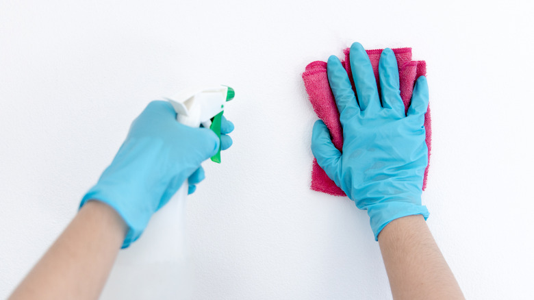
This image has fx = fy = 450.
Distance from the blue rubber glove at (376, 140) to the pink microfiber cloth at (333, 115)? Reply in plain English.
It comes to 5.3 cm.
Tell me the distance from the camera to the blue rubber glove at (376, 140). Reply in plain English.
That's 47.0 cm.
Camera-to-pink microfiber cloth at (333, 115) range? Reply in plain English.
It's 48.8 cm away.
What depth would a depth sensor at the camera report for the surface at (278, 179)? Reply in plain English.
Its depth is about 49.0 cm.
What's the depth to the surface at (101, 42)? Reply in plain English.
Somewhere near 50.8 cm.
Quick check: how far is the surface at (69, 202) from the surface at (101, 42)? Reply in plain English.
I'd say 18.2 cm.
